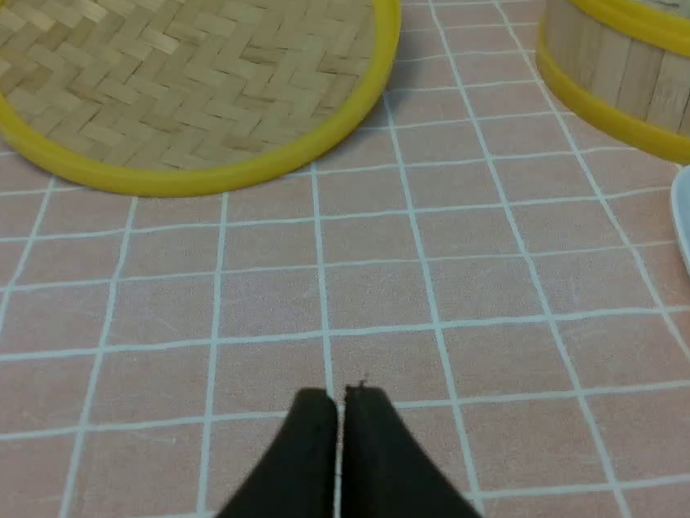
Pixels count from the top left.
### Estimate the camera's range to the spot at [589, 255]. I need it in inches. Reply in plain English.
The depth of the spot at [589, 255] is 12.4 in.

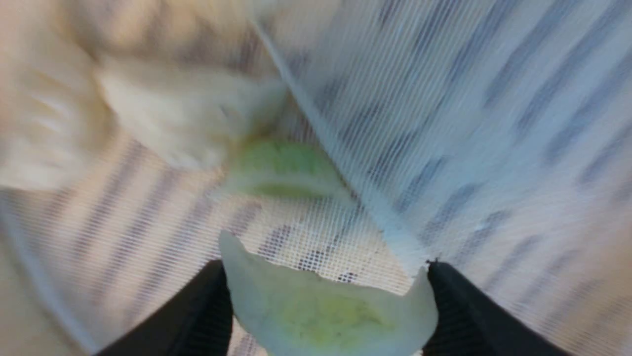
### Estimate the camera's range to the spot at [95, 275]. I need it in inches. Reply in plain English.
The depth of the spot at [95, 275] is 5.8 in.

